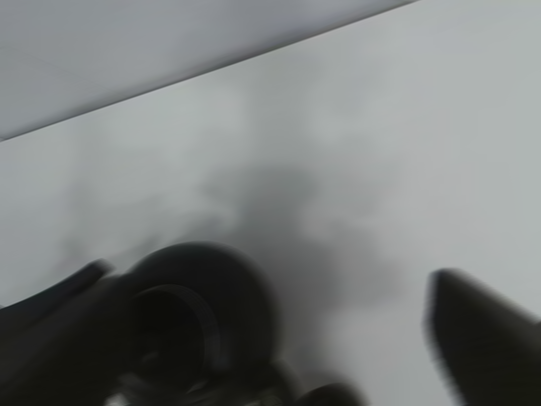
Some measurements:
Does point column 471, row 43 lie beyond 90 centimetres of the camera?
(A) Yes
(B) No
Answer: (B) No
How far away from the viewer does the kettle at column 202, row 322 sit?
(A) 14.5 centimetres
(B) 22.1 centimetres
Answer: (B) 22.1 centimetres
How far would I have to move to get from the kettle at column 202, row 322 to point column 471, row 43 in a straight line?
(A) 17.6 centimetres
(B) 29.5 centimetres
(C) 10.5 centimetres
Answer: (B) 29.5 centimetres
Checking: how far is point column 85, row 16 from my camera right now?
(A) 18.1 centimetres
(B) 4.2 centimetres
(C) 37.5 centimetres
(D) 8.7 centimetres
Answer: (C) 37.5 centimetres
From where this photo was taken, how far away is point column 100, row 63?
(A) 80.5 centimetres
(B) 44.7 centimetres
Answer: (B) 44.7 centimetres
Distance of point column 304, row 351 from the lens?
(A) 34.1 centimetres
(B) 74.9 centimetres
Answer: (A) 34.1 centimetres
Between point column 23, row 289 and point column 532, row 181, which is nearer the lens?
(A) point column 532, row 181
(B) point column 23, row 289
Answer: (A) point column 532, row 181
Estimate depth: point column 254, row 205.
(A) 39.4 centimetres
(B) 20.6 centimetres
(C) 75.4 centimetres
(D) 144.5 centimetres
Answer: (A) 39.4 centimetres
